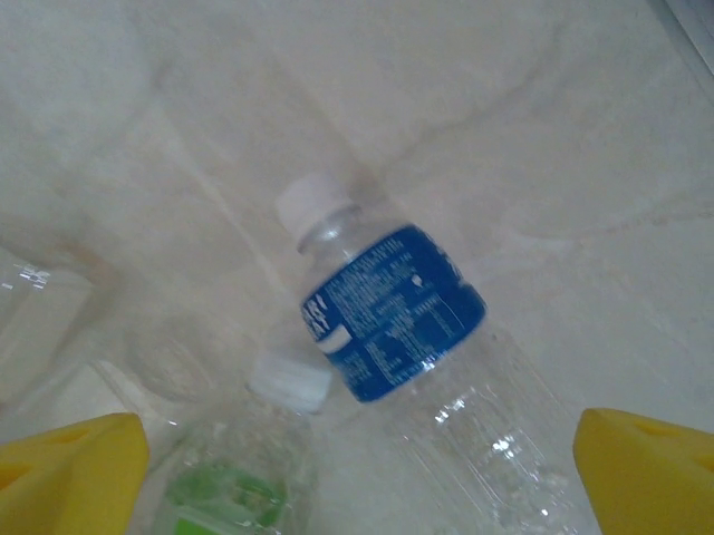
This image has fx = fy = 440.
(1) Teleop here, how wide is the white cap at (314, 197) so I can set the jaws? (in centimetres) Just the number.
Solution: 3.0
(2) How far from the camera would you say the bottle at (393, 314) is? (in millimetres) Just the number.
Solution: 151
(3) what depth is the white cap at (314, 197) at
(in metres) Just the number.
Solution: 0.183
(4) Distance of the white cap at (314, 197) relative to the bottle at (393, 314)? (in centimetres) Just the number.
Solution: 6.3
